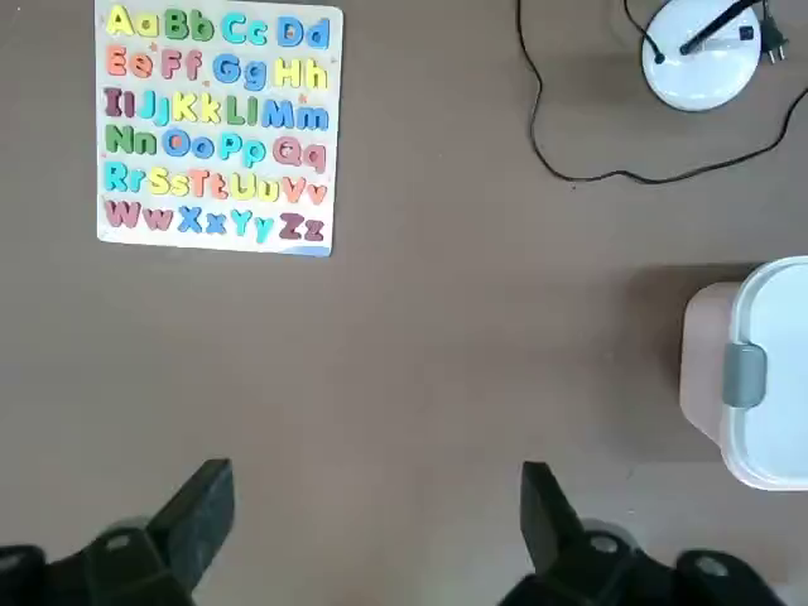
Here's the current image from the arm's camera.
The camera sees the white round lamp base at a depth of 0.590 meters.
